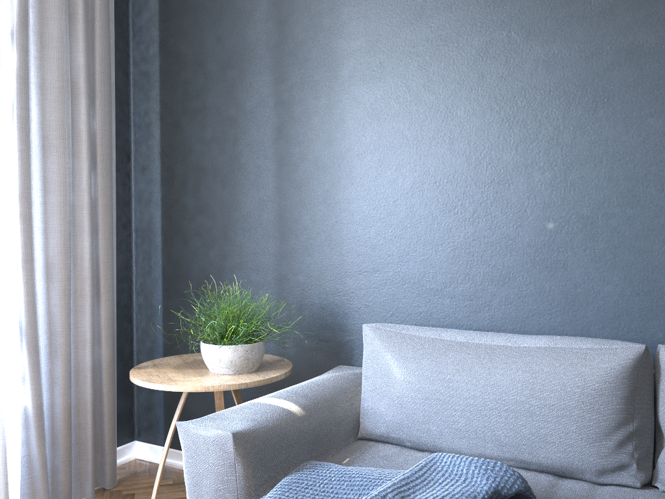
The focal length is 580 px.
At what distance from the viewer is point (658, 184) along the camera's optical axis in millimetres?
1783

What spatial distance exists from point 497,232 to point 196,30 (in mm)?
1659

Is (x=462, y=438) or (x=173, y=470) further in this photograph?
(x=173, y=470)

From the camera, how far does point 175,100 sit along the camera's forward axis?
2716mm

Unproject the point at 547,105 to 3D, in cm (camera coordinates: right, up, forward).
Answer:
(72, 51, 193)

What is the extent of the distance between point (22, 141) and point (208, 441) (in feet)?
4.53

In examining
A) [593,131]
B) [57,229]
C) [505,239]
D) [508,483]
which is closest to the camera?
[508,483]

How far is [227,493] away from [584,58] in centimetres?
170

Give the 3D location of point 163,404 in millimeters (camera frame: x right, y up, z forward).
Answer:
(-820, -709, 2802)

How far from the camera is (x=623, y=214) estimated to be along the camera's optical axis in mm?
1830

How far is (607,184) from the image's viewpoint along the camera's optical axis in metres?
1.85

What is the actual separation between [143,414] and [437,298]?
1.65 metres

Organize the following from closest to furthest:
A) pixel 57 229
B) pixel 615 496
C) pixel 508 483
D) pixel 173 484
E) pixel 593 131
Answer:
pixel 508 483 → pixel 615 496 → pixel 593 131 → pixel 57 229 → pixel 173 484

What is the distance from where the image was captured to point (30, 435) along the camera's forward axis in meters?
2.21

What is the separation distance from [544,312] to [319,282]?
0.88 meters

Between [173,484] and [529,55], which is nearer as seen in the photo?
[529,55]

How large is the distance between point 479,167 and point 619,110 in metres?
0.47

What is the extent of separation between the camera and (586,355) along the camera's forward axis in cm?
160

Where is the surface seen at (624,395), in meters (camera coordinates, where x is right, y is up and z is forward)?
(0.78, -0.37, 1.55)

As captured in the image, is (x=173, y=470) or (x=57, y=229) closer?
(x=57, y=229)

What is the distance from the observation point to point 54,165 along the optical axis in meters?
2.27

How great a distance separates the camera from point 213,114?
2.61m

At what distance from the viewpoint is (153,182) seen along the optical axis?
110 inches
